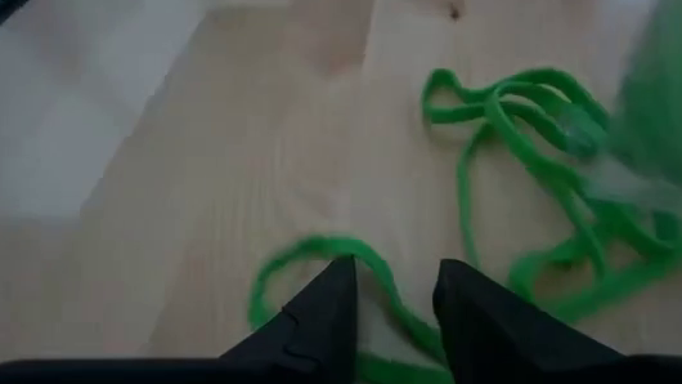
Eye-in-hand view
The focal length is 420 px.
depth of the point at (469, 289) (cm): 8.1
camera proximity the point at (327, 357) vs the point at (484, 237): point at (327, 357)
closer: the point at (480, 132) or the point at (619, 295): point at (619, 295)
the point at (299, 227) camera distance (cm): 12.7
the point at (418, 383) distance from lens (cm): 9.5
